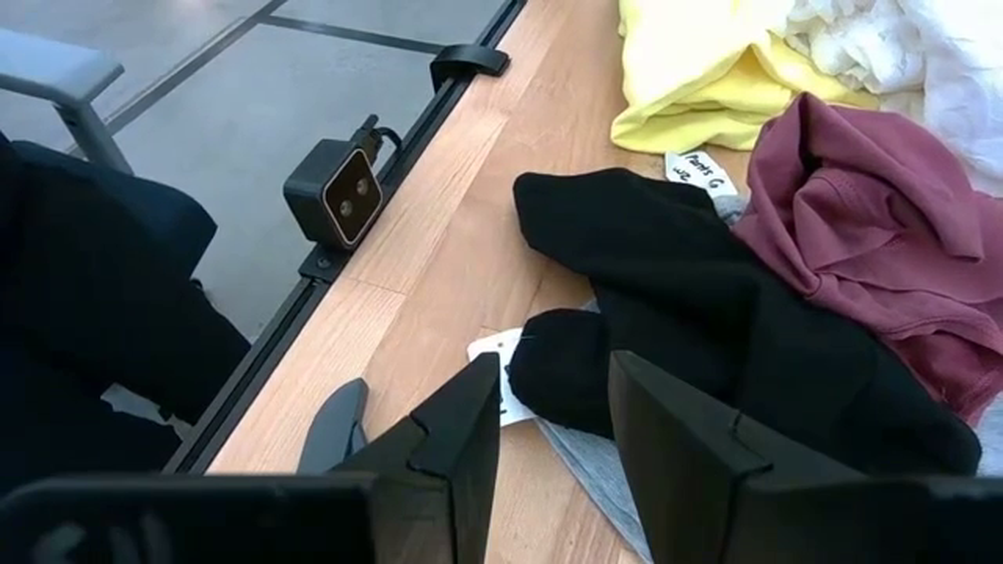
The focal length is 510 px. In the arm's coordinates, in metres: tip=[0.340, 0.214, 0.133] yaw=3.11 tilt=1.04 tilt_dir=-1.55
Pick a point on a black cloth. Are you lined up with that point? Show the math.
Black cloth: pixel (698, 306)
Going straight down, the gripper lands at: (554, 528)
Error right in the image ≈ 0.062 m
Error up in the image ≈ 0.068 m
Image right, in the arm's axes = (cos(yaw), sin(yaw)) = (cos(3.11), sin(3.11)) = (-1.000, 0.032)
Image up, in the arm's axes = (-sin(yaw), cos(yaw)) = (-0.032, -1.000)
Move = error right · image right + error up · image up = 0.062 · (-1.000, 0.032) + 0.068 · (-0.032, -1.000) = (-0.064, -0.066) m
New position = tip + move = (0.340, 0.214) + (-0.064, -0.066) = (0.276, 0.148) m
Distance to move = √((-0.064)² + (-0.066)²) = 0.092 m
Lined up (within 0.02 m)? 0.092 ≥ 0.02, so no
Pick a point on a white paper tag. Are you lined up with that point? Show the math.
White paper tag: pixel (691, 166)
Going straight down, the gripper lands at: (554, 528)
Error right in the image ≈ 0.102 m
Error up in the image ≈ 0.216 m
Image right, in the arm's axes = (cos(yaw), sin(yaw)) = (cos(3.11), sin(3.11)) = (-1.000, 0.032)
Image up, in the arm's axes = (-sin(yaw), cos(yaw)) = (-0.032, -1.000)
Move = error right · image right + error up · image up = 0.102 · (-1.000, 0.032) + 0.216 · (-0.032, -1.000) = (-0.109, -0.213) m
New position = tip + move = (0.340, 0.214) + (-0.109, -0.213) = (0.231, 0.001) m
Distance to move = √((-0.109)² + (-0.213)²) = 0.239 m
Lined up (within 0.02 m)? 0.239 ≥ 0.02, so no
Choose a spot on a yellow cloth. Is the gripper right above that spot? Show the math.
Yellow cloth: pixel (715, 75)
Going straight down, the gripper lands at: (554, 528)
Error right in the image ≈ 0.114 m
Error up in the image ≈ 0.247 m
Image right, in the arm's axes = (cos(yaw), sin(yaw)) = (cos(3.11), sin(3.11)) = (-1.000, 0.032)
Image up, in the arm's axes = (-sin(yaw), cos(yaw)) = (-0.032, -1.000)
Move = error right · image right + error up · image up = 0.114 · (-1.000, 0.032) + 0.247 · (-0.032, -1.000) = (-0.122, -0.243) m
New position = tip + move = (0.340, 0.214) + (-0.122, -0.243) = (0.218, -0.029) m
Distance to move = √((-0.122)² + (-0.243)²) = 0.272 m
Lined up (within 0.02 m)? 0.272 ≥ 0.02, so no
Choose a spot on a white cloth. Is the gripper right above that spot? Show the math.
White cloth: pixel (903, 47)
Going straight down, the gripper lands at: (554, 528)
Error right in the image ≈ 0.212 m
Error up in the image ≈ 0.233 m
Image right, in the arm's axes = (cos(yaw), sin(yaw)) = (cos(3.11), sin(3.11)) = (-1.000, 0.032)
Image up, in the arm's axes = (-sin(yaw), cos(yaw)) = (-0.032, -1.000)
Move = error right · image right + error up · image up = 0.212 · (-1.000, 0.032) + 0.233 · (-0.032, -1.000) = (-0.219, -0.226) m
New position = tip + move = (0.340, 0.214) + (-0.219, -0.226) = (0.121, -0.012) m
Distance to move = √((-0.219)² + (-0.226)²) = 0.315 m
Lined up (within 0.02 m)? 0.315 ≥ 0.02, so no
